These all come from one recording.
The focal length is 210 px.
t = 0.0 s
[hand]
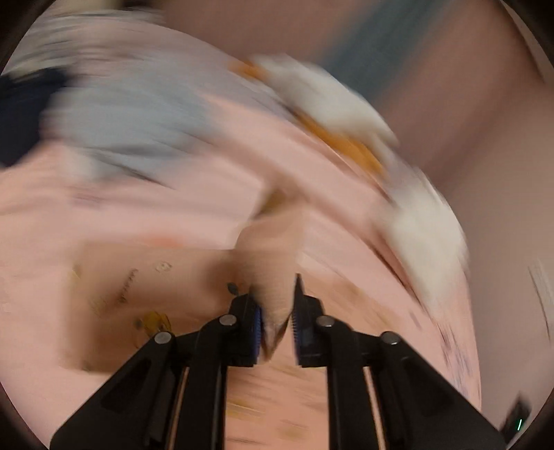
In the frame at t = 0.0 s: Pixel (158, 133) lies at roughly 257mm from the camera.
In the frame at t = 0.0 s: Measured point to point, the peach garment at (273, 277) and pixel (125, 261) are 177mm apart.
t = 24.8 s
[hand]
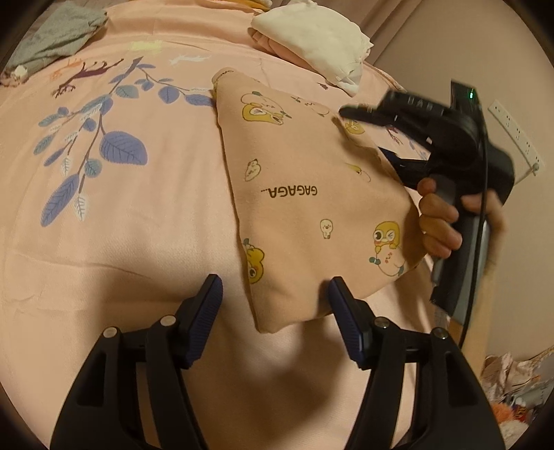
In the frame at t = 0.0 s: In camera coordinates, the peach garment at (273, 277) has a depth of 103mm.
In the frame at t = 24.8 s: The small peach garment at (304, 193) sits 128mm from the camera.
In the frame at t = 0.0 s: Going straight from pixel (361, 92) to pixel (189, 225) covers 1096mm.
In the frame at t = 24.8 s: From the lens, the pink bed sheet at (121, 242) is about 92mm away.
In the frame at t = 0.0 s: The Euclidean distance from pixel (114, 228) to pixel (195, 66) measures 617mm.
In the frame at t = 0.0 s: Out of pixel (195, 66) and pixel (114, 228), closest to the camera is pixel (114, 228).
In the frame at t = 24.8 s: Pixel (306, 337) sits 108mm from the camera.
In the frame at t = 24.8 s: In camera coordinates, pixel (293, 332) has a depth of 107mm.
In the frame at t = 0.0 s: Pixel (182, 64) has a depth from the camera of 479mm.
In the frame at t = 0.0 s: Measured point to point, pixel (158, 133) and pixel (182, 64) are 455mm apart.
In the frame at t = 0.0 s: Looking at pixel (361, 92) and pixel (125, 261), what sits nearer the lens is pixel (125, 261).
